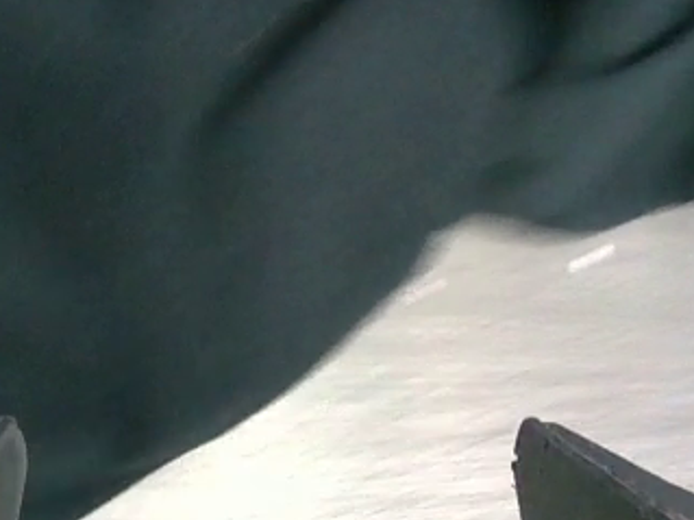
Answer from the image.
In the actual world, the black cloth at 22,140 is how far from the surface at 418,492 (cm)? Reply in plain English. A straight line from the black cloth at 22,140 to the surface at 418,492 would be 16.4 centimetres long.
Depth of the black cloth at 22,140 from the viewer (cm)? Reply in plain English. The distance from the camera to the black cloth at 22,140 is 21.0 centimetres.
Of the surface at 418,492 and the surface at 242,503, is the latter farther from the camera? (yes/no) No.
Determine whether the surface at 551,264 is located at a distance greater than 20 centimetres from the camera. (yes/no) Yes.
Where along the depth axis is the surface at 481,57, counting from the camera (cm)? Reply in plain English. The surface at 481,57 has a depth from the camera of 26.3 centimetres.
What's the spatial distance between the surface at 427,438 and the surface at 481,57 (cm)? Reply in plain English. distance from the surface at 427,438 to the surface at 481,57 is roughly 12.0 centimetres
